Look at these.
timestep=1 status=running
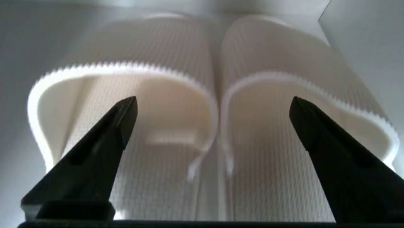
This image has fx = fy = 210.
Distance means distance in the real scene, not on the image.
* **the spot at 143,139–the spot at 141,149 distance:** 0.8 cm
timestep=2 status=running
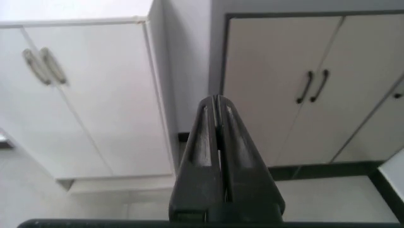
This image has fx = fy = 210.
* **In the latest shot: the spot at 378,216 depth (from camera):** 102.2 cm
